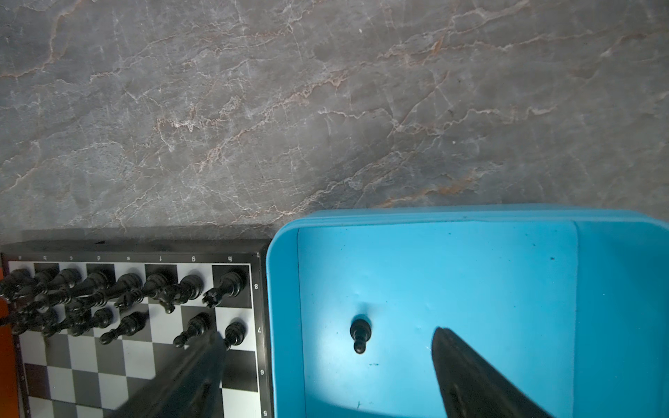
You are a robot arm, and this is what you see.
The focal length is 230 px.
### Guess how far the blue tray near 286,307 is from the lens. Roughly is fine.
~6 inches

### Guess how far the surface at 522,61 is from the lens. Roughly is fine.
~6 inches

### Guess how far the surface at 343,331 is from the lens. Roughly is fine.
~7 inches

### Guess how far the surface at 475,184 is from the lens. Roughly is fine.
~6 inches

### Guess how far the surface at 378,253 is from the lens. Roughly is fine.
~7 inches

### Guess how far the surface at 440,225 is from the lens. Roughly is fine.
~6 inches

